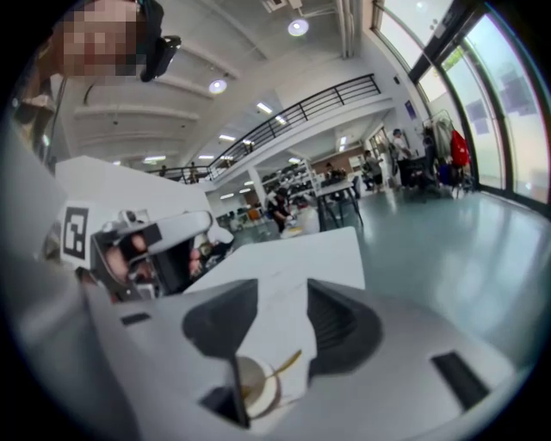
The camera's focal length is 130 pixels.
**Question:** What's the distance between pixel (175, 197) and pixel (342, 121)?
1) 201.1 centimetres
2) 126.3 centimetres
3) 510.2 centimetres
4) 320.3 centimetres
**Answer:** 3)

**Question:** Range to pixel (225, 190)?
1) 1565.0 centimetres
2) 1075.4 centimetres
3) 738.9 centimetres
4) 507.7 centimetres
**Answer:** 3)

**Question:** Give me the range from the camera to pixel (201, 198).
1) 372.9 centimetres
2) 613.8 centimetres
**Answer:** 1)

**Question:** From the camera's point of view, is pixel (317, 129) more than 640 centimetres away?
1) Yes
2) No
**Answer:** 2)

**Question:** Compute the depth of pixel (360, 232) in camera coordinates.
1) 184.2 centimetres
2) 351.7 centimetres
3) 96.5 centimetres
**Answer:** 1)

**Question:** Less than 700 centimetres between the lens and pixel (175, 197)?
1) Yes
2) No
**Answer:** 1)

